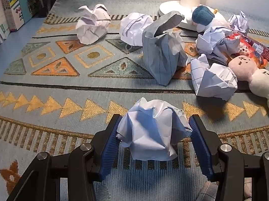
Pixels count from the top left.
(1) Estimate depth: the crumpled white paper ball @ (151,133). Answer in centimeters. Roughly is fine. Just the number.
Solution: 9
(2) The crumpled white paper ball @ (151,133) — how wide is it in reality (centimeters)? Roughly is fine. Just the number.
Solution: 4
